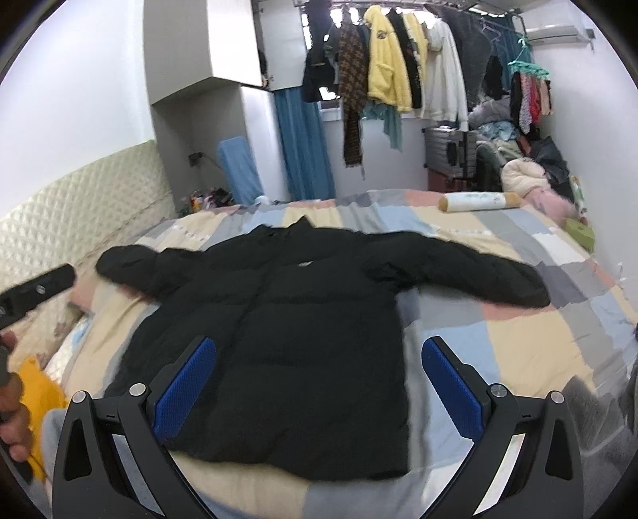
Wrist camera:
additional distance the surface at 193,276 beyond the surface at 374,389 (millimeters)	309
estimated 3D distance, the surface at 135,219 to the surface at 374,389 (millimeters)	1215
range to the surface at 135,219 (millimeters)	932
